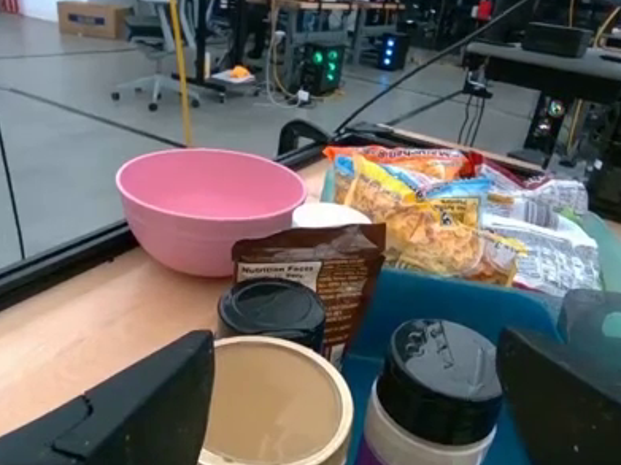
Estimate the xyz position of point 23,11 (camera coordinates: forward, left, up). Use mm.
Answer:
(6606, 3673, 2817)

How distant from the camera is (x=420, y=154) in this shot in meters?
0.47

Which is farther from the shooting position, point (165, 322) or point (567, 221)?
point (567, 221)

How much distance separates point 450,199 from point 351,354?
131 mm

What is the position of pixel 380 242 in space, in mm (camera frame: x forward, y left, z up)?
(256, -35, -5)

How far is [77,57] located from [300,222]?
595.2 centimetres

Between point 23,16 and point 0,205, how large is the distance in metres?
5.60

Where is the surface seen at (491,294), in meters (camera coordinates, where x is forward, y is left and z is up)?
(0.323, -0.114, -0.039)

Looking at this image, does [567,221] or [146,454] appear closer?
[146,454]

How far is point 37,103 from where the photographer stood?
3889 mm

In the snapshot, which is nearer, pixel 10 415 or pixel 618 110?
pixel 10 415

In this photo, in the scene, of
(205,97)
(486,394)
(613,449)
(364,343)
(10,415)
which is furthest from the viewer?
(205,97)

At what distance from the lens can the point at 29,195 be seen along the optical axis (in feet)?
8.21

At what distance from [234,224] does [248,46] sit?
5.05 meters

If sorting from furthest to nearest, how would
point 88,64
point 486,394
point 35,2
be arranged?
point 35,2 → point 88,64 → point 486,394

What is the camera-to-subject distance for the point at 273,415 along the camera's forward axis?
17.1 centimetres

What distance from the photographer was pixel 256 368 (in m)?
0.17

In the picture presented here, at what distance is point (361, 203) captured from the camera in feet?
1.14

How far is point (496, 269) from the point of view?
1.109 ft

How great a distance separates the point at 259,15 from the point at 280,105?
34.76 inches

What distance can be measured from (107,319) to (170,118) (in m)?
3.86

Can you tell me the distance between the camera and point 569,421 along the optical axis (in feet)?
0.26

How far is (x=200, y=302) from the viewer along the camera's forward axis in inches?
15.19
